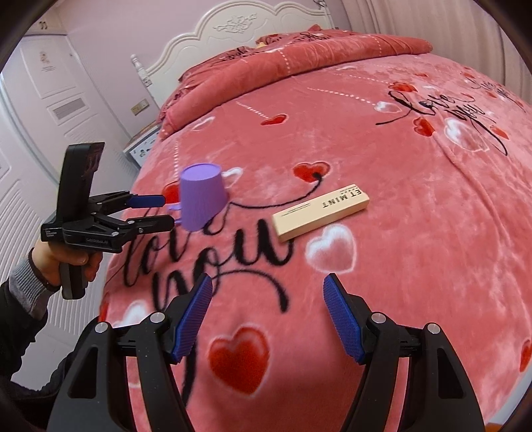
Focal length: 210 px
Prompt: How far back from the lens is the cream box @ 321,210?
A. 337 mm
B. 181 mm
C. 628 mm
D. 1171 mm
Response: B. 181 mm

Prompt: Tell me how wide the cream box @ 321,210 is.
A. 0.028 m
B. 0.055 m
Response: A. 0.028 m

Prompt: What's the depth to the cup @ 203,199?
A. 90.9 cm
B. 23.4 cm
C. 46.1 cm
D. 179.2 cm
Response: B. 23.4 cm

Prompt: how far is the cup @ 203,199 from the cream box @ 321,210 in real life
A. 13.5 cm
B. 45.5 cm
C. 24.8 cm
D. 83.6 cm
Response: A. 13.5 cm

